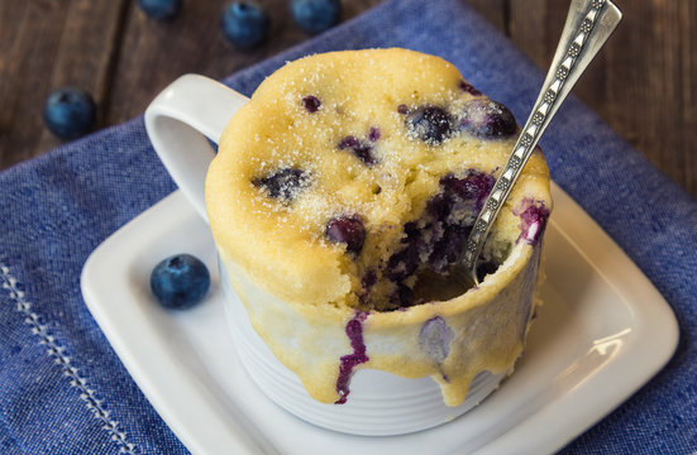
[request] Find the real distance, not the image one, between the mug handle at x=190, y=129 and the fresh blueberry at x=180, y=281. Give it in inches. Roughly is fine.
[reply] Estimated: 2 in.
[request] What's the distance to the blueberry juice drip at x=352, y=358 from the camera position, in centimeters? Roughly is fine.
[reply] Maybe 32 cm.
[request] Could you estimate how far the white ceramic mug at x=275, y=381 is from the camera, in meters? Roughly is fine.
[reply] I'd say 0.35 m.
